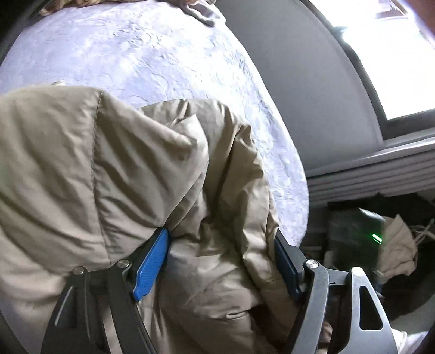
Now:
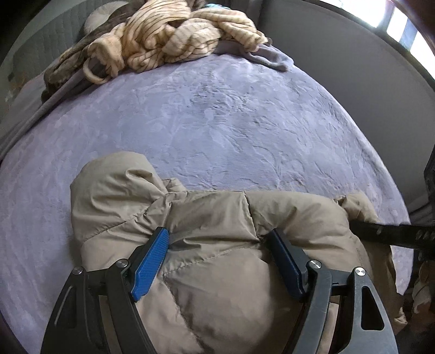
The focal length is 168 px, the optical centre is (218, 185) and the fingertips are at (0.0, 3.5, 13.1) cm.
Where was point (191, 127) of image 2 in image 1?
[105, 55]
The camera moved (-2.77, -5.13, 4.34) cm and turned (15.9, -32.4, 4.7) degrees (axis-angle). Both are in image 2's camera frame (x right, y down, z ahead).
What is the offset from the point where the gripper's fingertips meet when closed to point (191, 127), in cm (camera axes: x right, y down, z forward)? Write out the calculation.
Same point in image 1: (105, 55)
Lens distortion: too large to triangulate
Estimated depth ≈ 25.6 cm
Right of the camera ≈ -4.3 cm
Down from the camera ≈ -9.2 cm
From the fingertips = (right, down, depth) − fingertips = (-4.3, -9.2, 25.6) − (0.0, 3.5, 13.1) = (-4.3, -12.7, 12.5) cm
Is that point where the fingertips would close? no
